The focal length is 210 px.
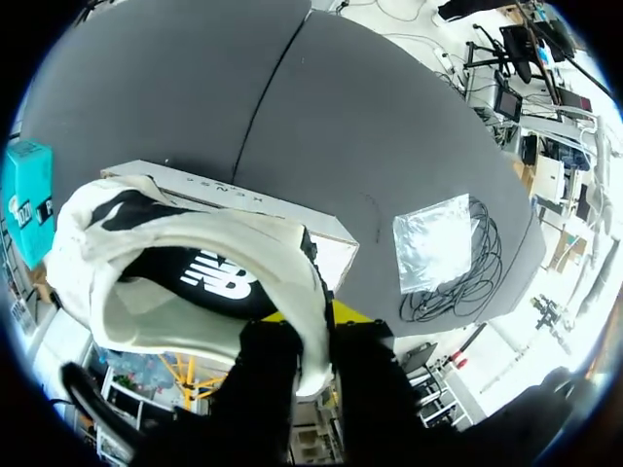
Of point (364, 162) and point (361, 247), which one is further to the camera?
point (361, 247)

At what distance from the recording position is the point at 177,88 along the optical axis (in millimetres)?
213

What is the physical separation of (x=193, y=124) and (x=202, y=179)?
93 millimetres

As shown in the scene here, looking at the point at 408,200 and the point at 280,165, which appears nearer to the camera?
the point at 280,165

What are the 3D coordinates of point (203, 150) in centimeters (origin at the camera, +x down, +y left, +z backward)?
(-12.2, 17.1, -26.8)

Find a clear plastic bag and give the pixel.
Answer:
[435,240]

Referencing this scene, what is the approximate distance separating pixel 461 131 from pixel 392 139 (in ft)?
0.676

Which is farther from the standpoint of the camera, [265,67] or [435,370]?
[435,370]

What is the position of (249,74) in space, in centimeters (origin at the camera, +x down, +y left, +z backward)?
(-23.6, 9.9, -23.5)

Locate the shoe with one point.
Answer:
(186,244)

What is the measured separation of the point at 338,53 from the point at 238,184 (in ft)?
0.902

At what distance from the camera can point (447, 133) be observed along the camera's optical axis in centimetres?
33.4

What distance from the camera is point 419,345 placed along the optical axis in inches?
86.93

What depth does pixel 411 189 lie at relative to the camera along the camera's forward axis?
36.5 centimetres

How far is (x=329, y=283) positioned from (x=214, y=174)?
0.789 ft

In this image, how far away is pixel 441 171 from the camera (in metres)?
0.364

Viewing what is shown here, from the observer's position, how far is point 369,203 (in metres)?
0.359

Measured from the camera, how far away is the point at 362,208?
0.360m

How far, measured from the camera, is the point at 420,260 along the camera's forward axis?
1.338ft

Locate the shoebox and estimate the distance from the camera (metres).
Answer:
[244,199], 0.259 metres
